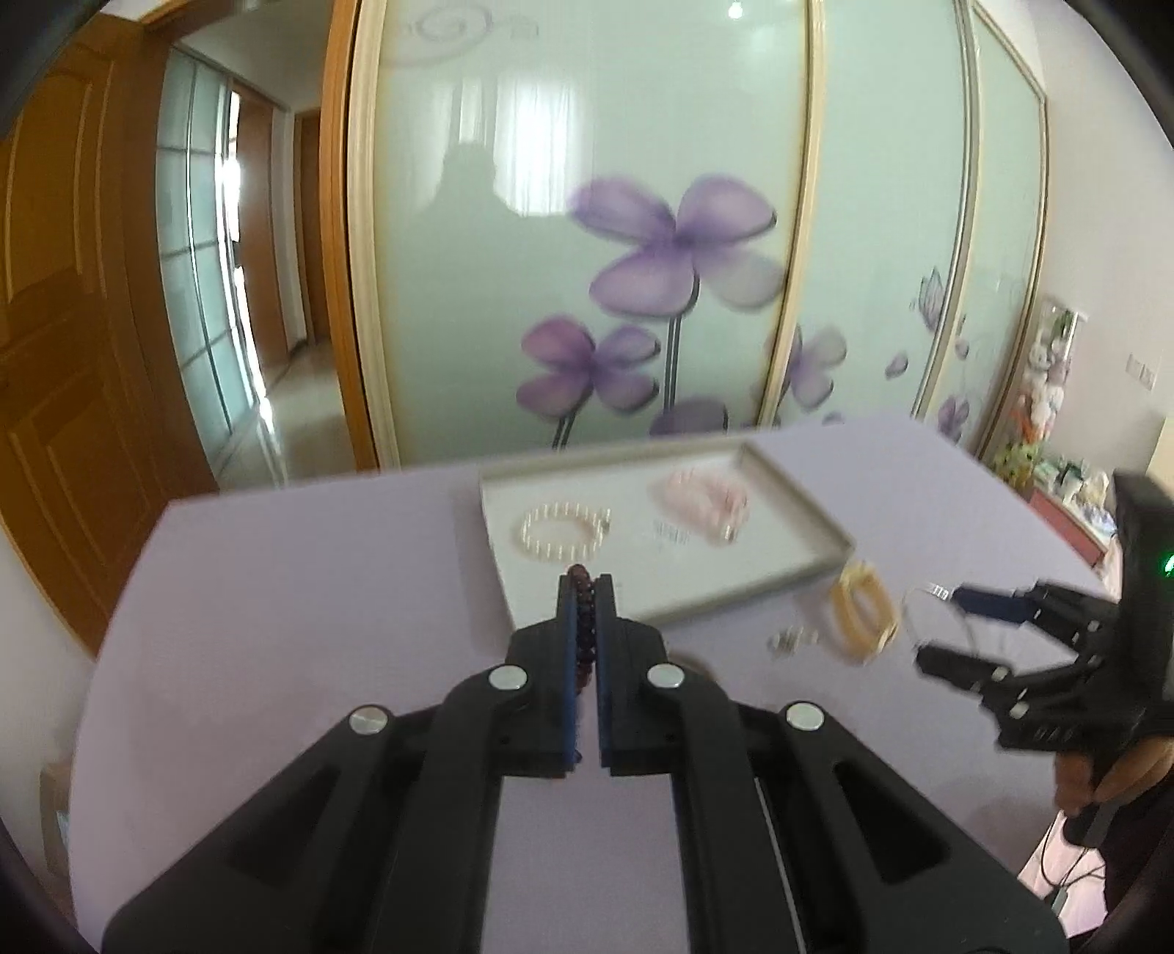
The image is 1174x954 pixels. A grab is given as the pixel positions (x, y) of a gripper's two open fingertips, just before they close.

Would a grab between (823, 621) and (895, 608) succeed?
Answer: Yes

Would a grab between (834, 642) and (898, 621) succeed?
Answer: Yes

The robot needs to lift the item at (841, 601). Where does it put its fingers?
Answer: [[823, 585], [895, 649]]

